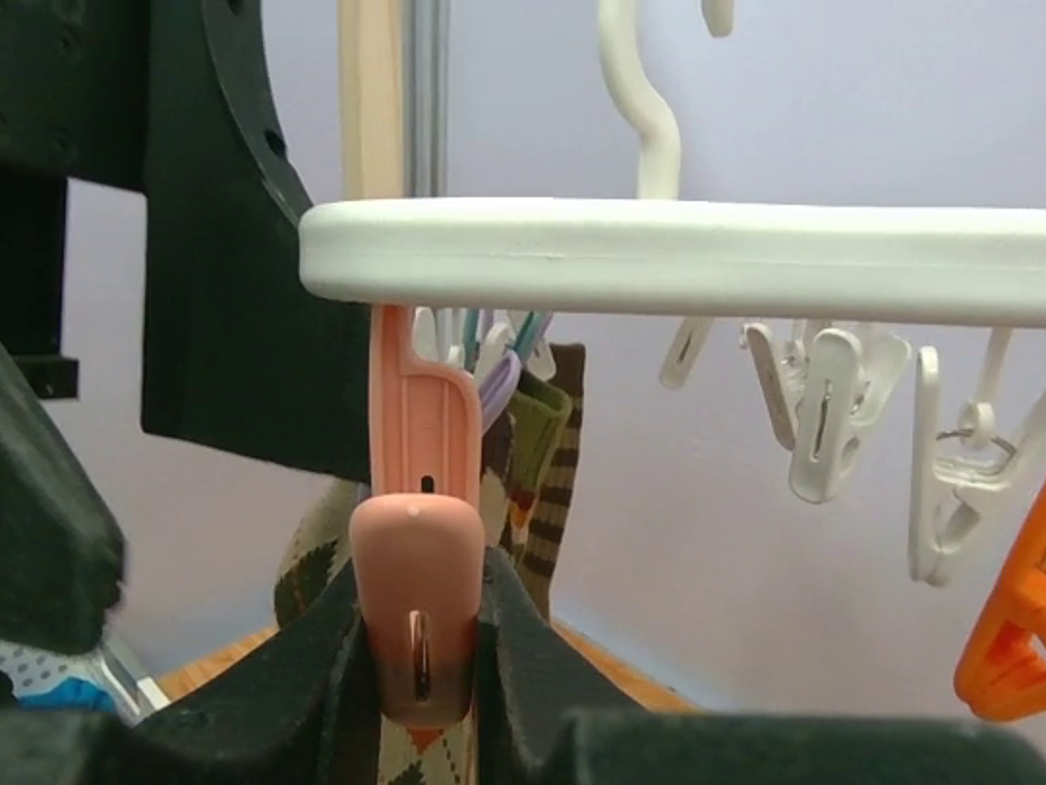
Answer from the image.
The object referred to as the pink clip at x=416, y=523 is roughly 50 millimeters long.
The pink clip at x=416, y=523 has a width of 16 millimeters.
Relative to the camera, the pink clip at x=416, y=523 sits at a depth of 101 millimeters.
